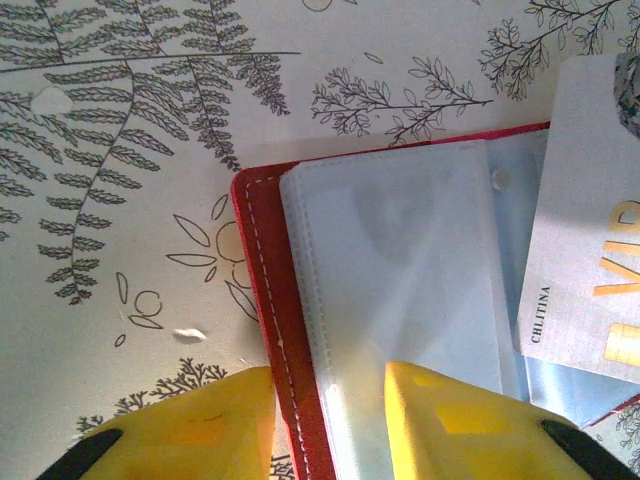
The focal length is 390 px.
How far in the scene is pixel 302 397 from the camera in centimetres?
9.2

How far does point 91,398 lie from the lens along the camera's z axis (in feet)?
0.28

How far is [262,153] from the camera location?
0.10m

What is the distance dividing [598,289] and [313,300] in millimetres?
75

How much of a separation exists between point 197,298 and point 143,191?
2.7 cm

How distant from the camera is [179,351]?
0.09 m

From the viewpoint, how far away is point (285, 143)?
9.8 cm

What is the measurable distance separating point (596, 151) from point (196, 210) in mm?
101

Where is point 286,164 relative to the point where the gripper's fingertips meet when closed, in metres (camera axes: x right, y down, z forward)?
(-0.011, -0.053, 0.002)

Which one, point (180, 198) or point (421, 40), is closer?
point (180, 198)

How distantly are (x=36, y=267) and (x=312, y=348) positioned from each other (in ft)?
0.20

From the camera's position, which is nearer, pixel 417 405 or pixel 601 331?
pixel 417 405

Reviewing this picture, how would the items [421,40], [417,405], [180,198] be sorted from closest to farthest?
[417,405], [180,198], [421,40]

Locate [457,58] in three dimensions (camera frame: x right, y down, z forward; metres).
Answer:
(0.040, -0.055, 0.116)

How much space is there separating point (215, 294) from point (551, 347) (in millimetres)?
93

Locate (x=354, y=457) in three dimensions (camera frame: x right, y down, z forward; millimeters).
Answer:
(7, 51, 92)

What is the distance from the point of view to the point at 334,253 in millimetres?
88

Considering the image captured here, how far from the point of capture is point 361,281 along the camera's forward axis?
0.09 meters

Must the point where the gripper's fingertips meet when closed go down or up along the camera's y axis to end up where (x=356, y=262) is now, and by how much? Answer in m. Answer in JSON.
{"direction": "up", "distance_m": 0.029}

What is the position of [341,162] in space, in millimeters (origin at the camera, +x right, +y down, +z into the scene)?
(4, -18, 89)

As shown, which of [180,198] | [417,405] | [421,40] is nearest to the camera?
[417,405]

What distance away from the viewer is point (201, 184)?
0.09 metres

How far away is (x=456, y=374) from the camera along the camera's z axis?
10.3 centimetres

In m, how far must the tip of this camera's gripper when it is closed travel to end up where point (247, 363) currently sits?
0.02

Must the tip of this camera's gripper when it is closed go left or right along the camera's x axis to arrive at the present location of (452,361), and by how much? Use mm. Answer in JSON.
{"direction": "right", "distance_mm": 32}

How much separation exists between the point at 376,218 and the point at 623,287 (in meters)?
0.07
